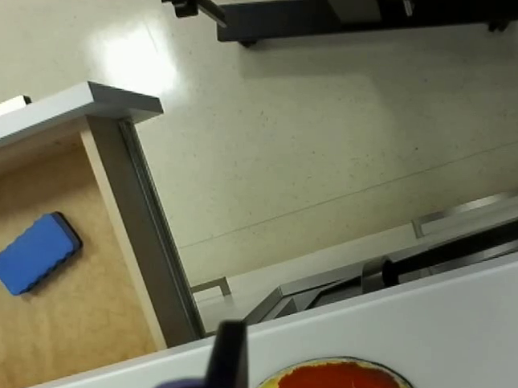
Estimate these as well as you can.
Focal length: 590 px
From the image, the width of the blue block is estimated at 2 inches.
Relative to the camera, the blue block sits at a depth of 28 inches.
